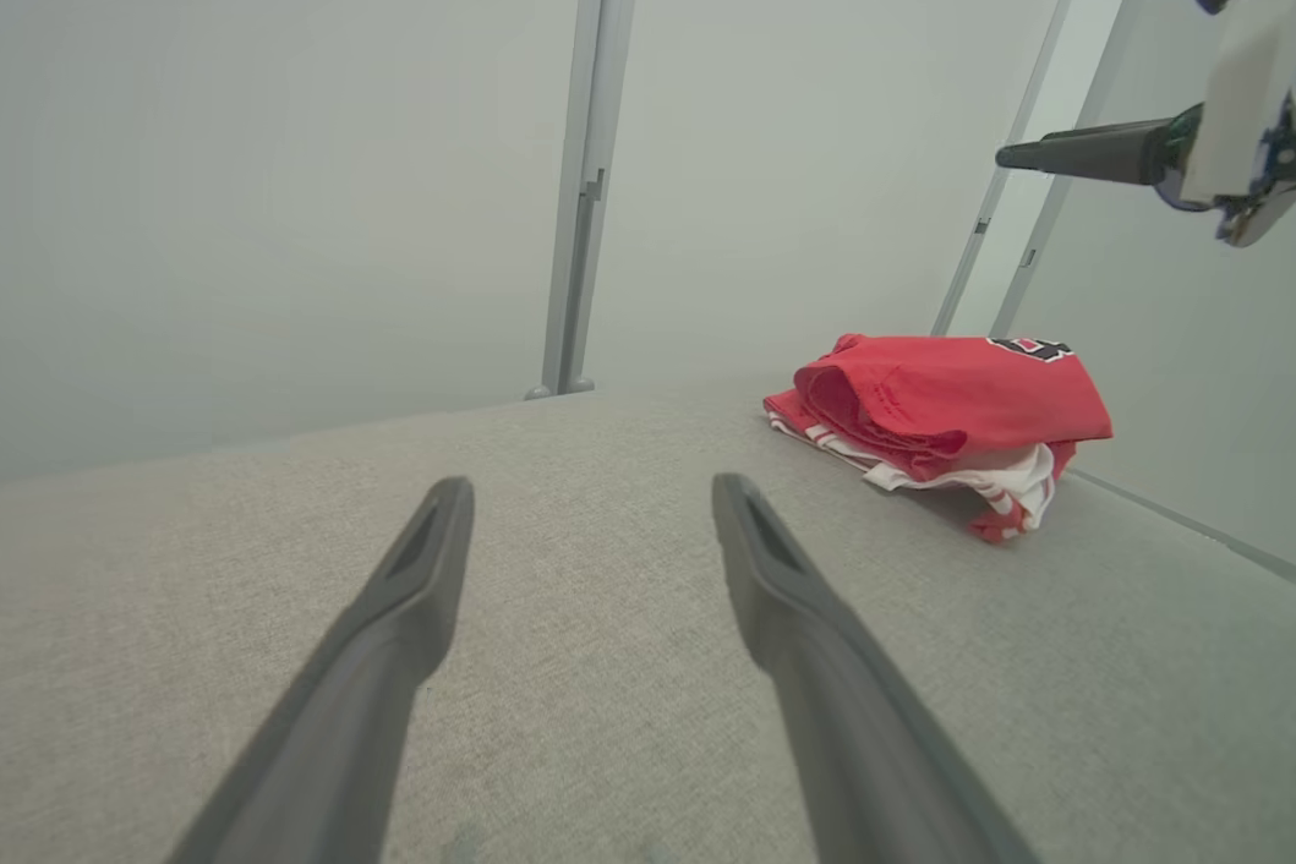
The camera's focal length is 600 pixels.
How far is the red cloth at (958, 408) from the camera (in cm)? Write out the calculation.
Real size ~ 20.9 cm
Edges: (766, 403), (1106, 413)
Apparent size = sqrt((1106 - 766)**2 + (413 - 403)**2) = 340 px
Depth = focal length * real size / apparent size = 600 * 20.9 / 340 = 36.9 cm
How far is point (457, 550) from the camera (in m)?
0.086
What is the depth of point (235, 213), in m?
0.478
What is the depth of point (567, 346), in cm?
75.1
